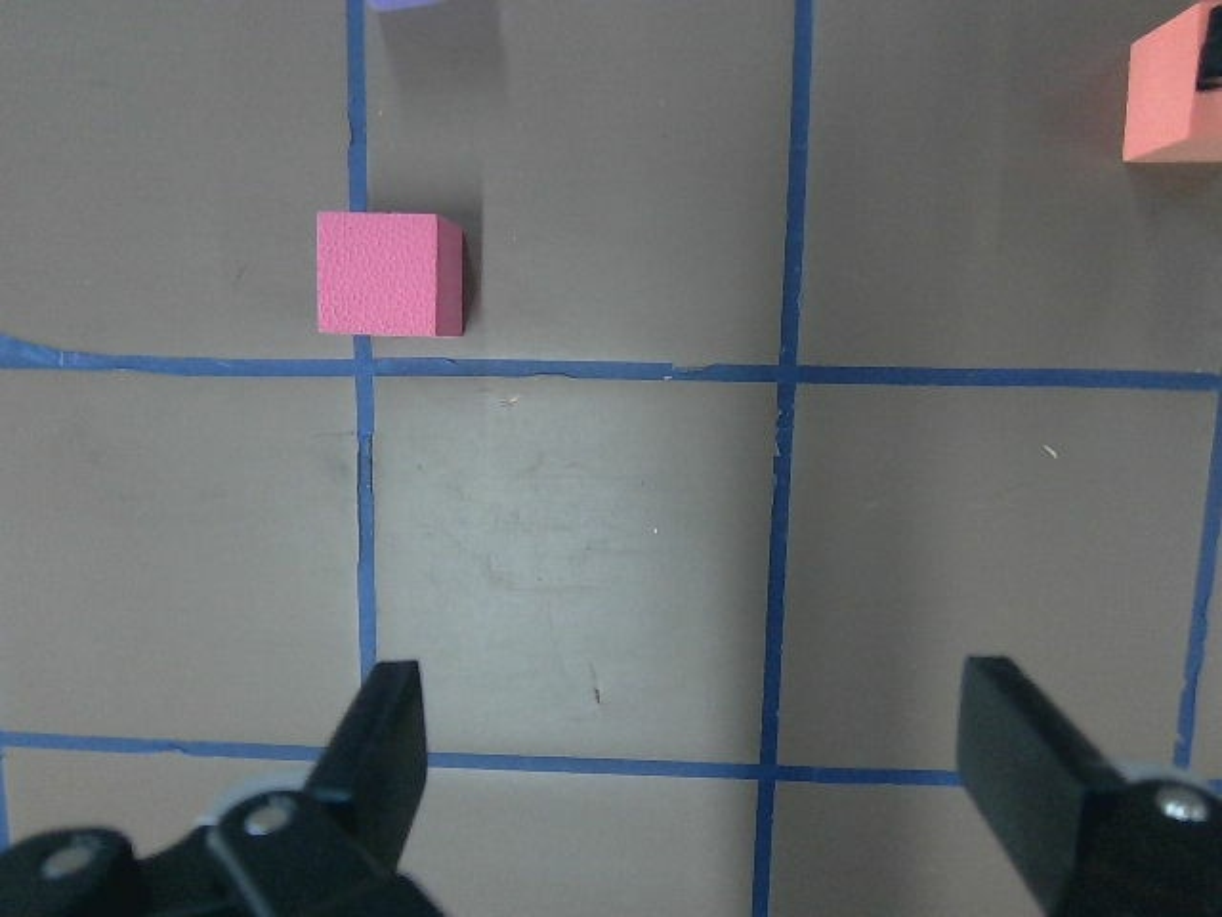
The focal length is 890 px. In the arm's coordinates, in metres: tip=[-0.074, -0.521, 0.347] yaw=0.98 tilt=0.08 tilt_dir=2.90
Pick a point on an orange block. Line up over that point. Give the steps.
Orange block: at (1173, 123)
Spot straight below the gripper: (678, 443)
Error right in the picture ≈ 0.238 m
Error up in the picture ≈ 0.158 m
Picture right, in the arm's axes = (cos(yaw), sin(yaw)) = (cos(0.98), sin(0.98)) = (0.557, 0.830)
Picture up, in the arm's axes = (-sin(yaw), cos(yaw)) = (-0.830, 0.557)
Move = error right * picture right + error up * picture up = 0.238 * (0.557, 0.830) + 0.158 * (-0.830, 0.557) = (0.001, 0.286) m
New position = tip + move = (-0.074, -0.521) + (0.001, 0.286) = (-0.073, -0.235) m
Distance to move = sqrt(0.001^2 + 0.286^2) = 0.286 m
Lined up before moving (within 0.02 m)? 0.286 >= 0.02, so no
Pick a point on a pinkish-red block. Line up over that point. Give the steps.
Pinkish-red block: at (388, 266)
Spot straight below the gripper: (678, 443)
Error right in the picture ≈ -0.143 m
Error up in the picture ≈ 0.096 m
Picture right, in the arm's axes = (cos(yaw), sin(yaw)) = (cos(0.98), sin(0.98)) = (0.557, 0.830)
Picture up, in the arm's axes = (-sin(yaw), cos(yaw)) = (-0.830, 0.557)
Move = error right * picture right + error up * picture up = -0.143 * (0.557, 0.830) + 0.096 * (-0.830, 0.557) = (-0.159, -0.065) m
New position = tip + move = (-0.074, -0.521) + (-0.159, -0.065) = (-0.233, -0.586) m
Distance to move = sqrt((-0.159)^2 + (-0.065)^2) = 0.172 m
Lined up before moving (within 0.02 m)? 0.172 >= 0.02, so no
